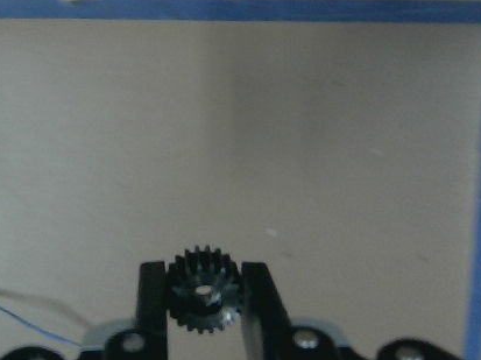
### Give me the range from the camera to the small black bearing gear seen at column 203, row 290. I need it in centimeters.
Around 13.9 cm.

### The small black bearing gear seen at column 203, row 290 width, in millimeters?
Around 19 mm.

